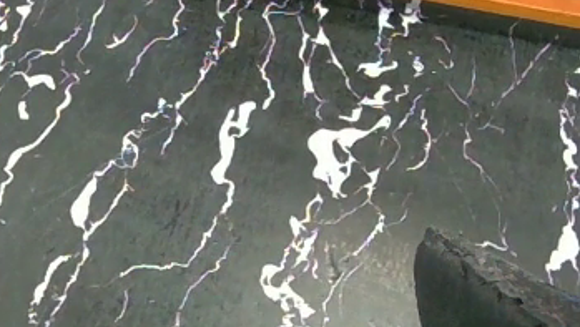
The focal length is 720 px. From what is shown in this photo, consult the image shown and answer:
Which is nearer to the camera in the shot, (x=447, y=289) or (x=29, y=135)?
(x=447, y=289)

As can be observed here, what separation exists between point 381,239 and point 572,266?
9.6 centimetres

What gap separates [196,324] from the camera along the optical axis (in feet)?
1.087

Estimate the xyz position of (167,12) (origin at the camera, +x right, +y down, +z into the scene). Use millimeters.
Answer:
(-72, -88, 411)

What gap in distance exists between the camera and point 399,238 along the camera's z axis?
1.202 ft

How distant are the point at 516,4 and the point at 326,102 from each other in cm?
12.4

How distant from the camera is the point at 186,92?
38.8 cm

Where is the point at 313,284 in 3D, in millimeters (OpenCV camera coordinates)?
(10, 58, 348)

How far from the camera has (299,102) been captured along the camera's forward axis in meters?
0.395

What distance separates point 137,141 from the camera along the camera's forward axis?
370 mm

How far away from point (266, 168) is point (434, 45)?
130 millimetres

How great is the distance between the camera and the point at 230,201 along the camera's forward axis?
1.188 ft

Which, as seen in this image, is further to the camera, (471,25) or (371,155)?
(471,25)

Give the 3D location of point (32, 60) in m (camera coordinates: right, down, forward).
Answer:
(-0.143, -0.057, 0.383)

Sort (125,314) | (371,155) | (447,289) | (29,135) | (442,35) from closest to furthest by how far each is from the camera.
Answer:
(447,289) → (125,314) → (29,135) → (371,155) → (442,35)

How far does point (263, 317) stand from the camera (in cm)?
33.7

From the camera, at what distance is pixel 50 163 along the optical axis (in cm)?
35.8

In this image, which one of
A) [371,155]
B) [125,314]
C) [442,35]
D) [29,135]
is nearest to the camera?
[125,314]

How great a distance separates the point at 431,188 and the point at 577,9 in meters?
0.142

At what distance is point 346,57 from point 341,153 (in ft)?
0.206

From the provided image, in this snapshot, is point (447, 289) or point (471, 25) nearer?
point (447, 289)

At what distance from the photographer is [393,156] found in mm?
388

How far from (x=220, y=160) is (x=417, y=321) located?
125 mm
